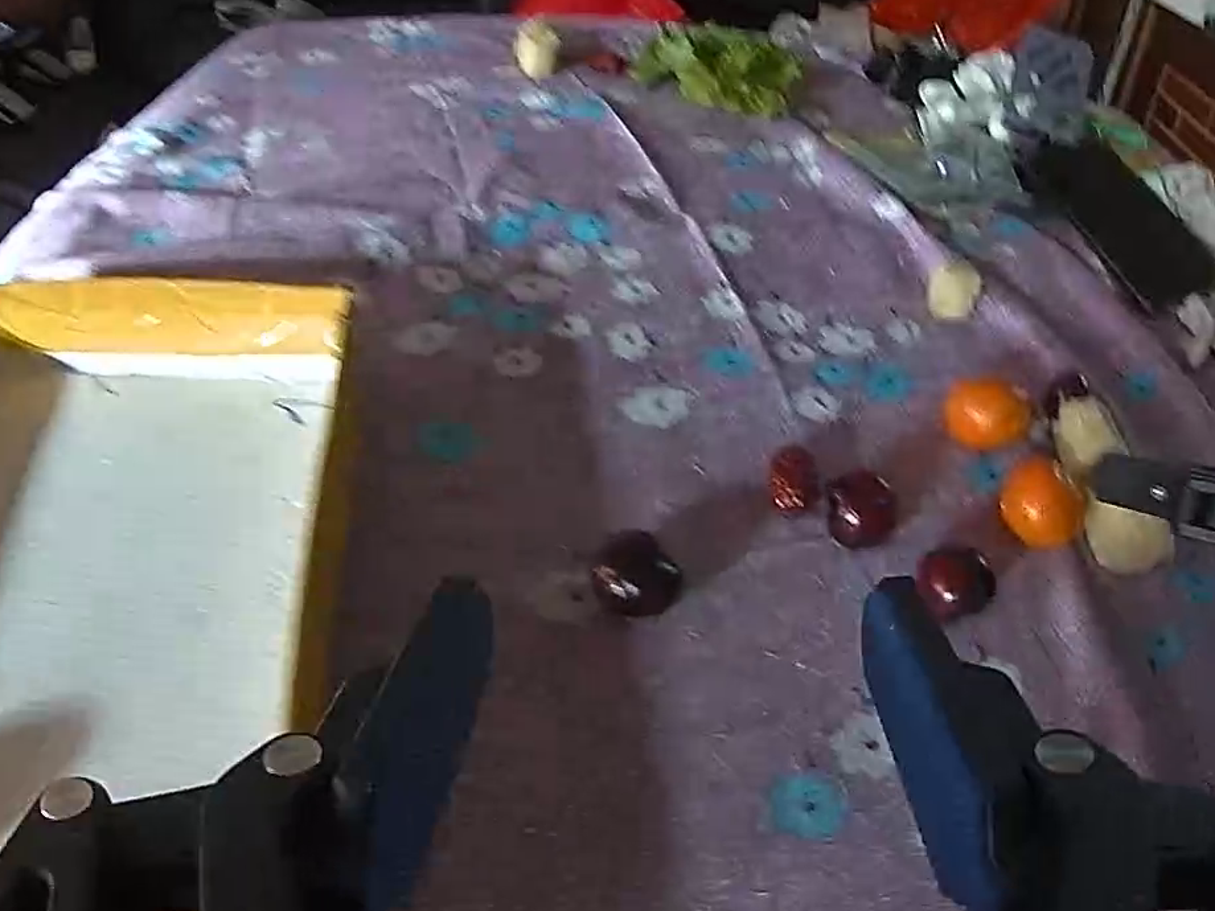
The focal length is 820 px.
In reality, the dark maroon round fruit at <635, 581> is 2.4 cm wide.
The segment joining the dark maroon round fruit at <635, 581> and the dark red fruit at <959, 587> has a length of 10.7 cm.
